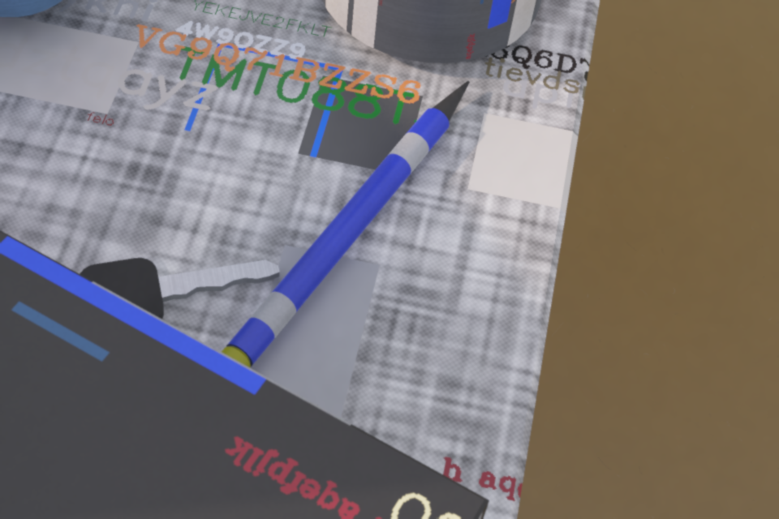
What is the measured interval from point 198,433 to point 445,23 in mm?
189

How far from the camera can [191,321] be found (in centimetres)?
36.4

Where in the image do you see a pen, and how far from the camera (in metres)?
(342, 233), 0.374 metres

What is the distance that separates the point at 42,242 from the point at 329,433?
0.151 meters

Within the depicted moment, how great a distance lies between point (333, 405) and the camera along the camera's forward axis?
35.2 centimetres

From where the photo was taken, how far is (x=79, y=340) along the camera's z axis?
0.866 ft

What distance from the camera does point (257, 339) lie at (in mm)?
353

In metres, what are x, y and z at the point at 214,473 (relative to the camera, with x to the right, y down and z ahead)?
(-0.032, 0.040, 0.250)

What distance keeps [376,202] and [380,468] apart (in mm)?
141

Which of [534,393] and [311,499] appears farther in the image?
[534,393]

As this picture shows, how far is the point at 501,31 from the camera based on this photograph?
41.5cm

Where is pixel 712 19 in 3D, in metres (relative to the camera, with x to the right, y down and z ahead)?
(0.319, -0.238, 1.331)

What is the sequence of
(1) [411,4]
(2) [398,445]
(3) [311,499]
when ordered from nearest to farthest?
(3) [311,499], (2) [398,445], (1) [411,4]

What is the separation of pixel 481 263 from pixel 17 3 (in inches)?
6.20

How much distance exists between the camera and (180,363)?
263mm

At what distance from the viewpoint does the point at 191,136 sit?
0.401m

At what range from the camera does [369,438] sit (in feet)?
0.842

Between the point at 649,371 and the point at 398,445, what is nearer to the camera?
the point at 398,445
